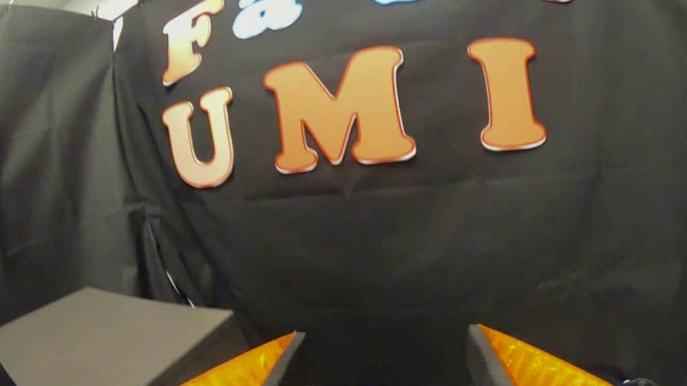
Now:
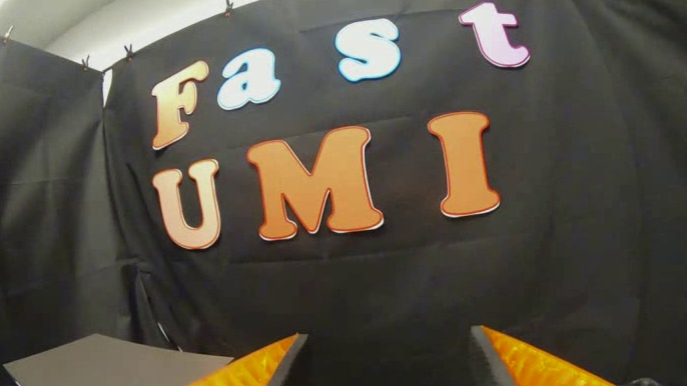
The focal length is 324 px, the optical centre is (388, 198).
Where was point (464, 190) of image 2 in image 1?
[507, 121]
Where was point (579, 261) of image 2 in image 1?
[624, 212]
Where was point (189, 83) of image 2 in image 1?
[203, 17]
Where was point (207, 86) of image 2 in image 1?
[222, 17]
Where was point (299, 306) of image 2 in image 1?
[319, 248]
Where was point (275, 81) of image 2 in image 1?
[297, 6]
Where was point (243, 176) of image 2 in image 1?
[259, 103]
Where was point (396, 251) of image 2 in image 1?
[428, 186]
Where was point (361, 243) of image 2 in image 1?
[389, 175]
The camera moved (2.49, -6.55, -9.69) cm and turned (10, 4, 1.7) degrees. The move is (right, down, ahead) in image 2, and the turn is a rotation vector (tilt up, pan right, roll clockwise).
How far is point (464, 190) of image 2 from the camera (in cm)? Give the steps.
Match in image 1: (507, 121)
Lens distortion: too large to triangulate
Depth by eye ≈ 87.7 cm
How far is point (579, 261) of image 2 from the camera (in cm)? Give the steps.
Match in image 1: (624, 212)
Lens distortion: too large to triangulate
Depth by eye ≈ 83.9 cm
